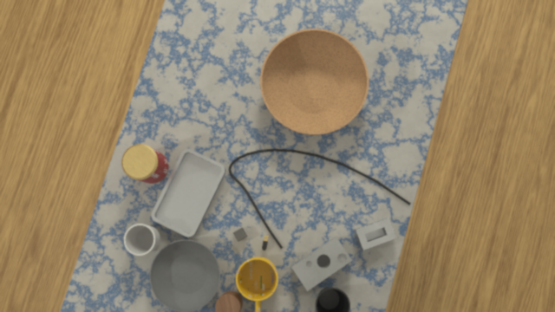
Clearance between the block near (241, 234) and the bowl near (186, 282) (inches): 2.2
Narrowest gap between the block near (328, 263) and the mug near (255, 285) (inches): 1.3
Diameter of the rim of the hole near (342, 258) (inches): 0.8
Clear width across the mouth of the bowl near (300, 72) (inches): 8.7
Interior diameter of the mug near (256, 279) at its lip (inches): 3.1
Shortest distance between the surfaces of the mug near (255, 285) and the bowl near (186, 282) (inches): 1.4
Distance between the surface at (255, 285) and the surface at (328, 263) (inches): 6.5
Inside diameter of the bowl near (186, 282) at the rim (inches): 5.7
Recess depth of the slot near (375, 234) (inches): 1.2
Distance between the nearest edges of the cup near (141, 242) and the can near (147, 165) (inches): 3.5
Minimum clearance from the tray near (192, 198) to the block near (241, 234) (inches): 2.9
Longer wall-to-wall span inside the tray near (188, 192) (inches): 6.3
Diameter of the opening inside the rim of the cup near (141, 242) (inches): 2.3
